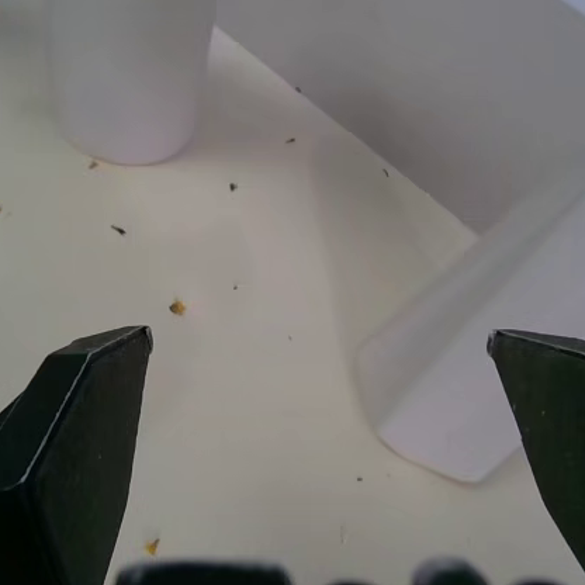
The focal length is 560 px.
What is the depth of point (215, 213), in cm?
30.4
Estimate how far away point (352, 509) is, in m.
0.229
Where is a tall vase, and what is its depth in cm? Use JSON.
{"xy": [130, 14], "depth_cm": 23.0}
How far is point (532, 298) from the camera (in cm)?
17.5
